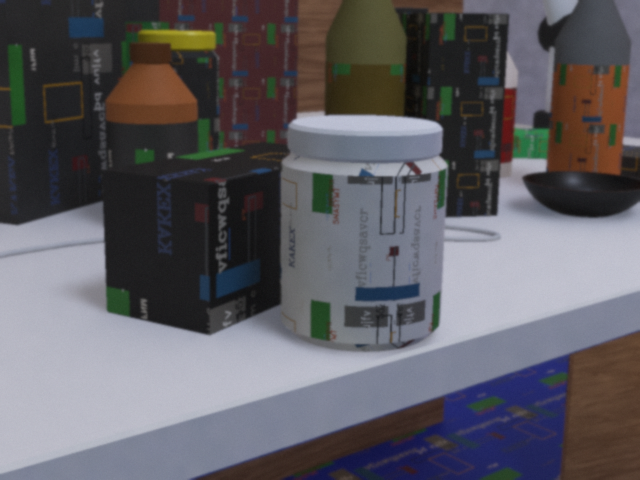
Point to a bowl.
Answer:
(583, 199)

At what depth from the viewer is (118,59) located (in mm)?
825

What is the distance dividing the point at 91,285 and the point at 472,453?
1.977 meters

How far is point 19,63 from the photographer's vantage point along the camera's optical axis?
709mm

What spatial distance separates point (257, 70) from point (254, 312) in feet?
1.780

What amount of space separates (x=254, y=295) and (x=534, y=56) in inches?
134.52

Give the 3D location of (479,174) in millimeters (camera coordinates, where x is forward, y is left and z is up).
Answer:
(778, -129, 53)

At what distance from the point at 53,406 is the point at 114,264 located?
0.127 meters

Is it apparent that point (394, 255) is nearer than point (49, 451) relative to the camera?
No

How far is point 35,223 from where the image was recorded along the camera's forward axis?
2.412 feet

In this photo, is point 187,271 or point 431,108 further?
point 431,108

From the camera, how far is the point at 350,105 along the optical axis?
0.748m

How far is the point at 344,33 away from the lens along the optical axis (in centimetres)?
74.0

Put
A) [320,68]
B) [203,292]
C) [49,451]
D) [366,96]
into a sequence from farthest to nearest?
[320,68]
[366,96]
[203,292]
[49,451]

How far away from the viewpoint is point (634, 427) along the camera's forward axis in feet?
6.748

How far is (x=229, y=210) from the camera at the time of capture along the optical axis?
0.484 meters

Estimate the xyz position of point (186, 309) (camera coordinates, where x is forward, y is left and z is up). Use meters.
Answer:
(0.489, 0.068, -0.035)

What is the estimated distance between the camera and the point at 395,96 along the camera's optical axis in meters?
0.754
